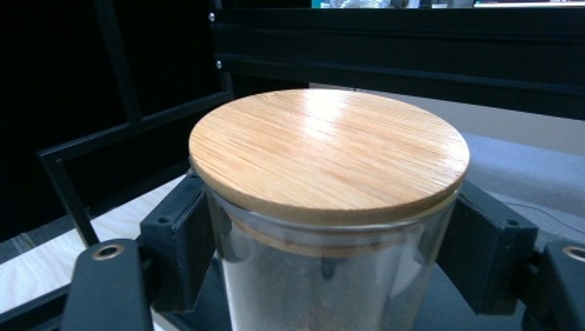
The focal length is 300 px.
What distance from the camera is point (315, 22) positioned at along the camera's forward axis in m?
0.264

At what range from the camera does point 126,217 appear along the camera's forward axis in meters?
0.374

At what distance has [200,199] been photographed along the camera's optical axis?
3.11 inches

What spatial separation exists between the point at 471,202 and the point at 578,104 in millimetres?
190

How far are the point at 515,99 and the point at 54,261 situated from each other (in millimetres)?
444

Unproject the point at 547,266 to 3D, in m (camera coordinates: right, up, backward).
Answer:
(0.053, -0.021, -0.061)

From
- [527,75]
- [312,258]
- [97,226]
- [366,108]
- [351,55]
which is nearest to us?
[312,258]

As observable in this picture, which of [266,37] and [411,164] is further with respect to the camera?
[266,37]

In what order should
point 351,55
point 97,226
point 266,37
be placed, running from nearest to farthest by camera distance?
point 351,55 < point 266,37 < point 97,226

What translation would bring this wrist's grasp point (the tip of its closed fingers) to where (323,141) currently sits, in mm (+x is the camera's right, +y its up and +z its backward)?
(-1, 13, 38)

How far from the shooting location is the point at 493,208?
7.4 cm

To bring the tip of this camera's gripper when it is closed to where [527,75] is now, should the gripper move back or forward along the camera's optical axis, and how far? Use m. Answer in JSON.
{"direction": "forward", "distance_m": 0.089}

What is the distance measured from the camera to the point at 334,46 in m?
0.265

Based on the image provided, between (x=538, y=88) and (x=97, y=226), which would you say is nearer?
(x=538, y=88)

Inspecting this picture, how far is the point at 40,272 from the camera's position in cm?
29.9

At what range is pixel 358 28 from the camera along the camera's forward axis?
0.810 ft

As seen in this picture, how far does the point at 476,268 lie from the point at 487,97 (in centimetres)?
19.3

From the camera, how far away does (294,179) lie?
61mm

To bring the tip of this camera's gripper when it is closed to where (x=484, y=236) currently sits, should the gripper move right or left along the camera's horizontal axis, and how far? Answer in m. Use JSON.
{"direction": "right", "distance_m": 0.037}

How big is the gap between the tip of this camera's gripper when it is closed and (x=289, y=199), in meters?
0.058

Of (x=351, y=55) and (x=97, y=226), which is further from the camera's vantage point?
(x=97, y=226)

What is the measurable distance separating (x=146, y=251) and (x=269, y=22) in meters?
0.271

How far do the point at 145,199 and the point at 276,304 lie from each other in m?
0.393

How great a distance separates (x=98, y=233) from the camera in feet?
1.140

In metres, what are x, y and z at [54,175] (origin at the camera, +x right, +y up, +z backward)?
(-0.185, -0.008, -0.231)

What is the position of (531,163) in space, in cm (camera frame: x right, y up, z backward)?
(143.2, 1.3, -177.7)

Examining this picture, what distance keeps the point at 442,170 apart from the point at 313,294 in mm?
38
